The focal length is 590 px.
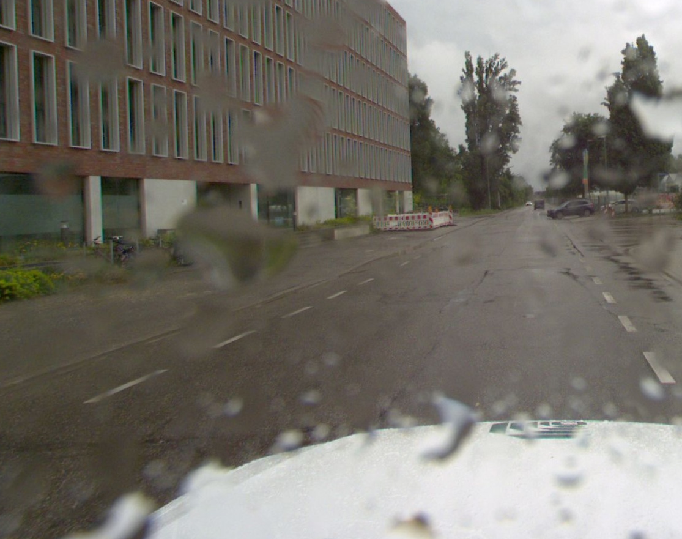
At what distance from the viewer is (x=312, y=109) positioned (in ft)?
136

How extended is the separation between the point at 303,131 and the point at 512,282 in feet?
100

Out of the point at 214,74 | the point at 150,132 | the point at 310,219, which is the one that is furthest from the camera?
the point at 310,219

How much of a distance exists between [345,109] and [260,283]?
1297 inches

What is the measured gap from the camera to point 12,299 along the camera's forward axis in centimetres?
1460

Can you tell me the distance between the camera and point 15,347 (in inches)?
381

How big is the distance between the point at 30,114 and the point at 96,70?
11.2 ft

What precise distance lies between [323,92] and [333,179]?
6142 millimetres

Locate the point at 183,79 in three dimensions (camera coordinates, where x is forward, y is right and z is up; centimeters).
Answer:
(2909, -657, 843)

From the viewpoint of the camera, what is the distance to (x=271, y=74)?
119ft

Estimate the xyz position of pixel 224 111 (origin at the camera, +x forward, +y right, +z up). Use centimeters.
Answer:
(3204, -533, 784)

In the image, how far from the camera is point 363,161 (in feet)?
165

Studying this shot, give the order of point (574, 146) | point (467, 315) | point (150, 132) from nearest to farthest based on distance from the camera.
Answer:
point (467, 315)
point (150, 132)
point (574, 146)

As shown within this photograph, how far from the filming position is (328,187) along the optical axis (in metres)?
43.9

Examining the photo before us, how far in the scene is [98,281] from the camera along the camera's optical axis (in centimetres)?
1690

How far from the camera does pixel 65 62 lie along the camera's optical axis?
921 inches

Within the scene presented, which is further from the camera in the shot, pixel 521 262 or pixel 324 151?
pixel 324 151

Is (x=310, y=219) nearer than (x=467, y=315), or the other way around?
(x=467, y=315)

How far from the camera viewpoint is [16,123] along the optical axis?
21.8 metres

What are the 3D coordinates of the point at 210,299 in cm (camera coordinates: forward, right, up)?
(1371, -240, -54)

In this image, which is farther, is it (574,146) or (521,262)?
(574,146)

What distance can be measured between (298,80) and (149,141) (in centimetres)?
1459

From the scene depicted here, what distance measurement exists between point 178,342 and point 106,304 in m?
4.94
